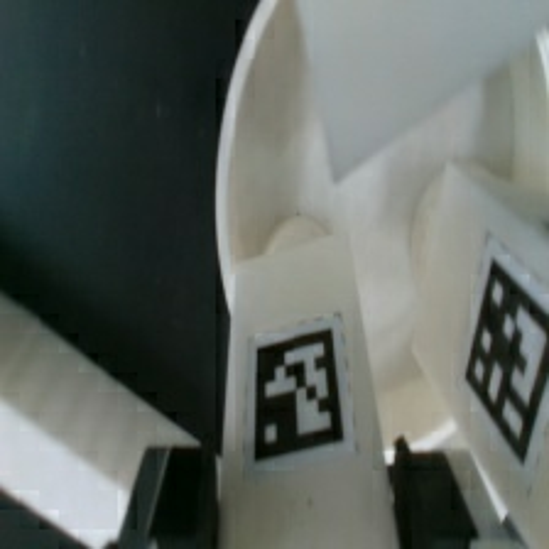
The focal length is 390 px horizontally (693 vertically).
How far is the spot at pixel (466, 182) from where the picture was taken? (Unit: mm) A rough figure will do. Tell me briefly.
104 millimetres.
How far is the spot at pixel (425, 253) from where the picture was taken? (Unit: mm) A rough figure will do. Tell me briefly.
140 millimetres.
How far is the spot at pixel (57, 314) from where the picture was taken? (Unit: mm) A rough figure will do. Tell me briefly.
159 millimetres.
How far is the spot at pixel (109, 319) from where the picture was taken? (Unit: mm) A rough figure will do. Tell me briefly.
159 millimetres.
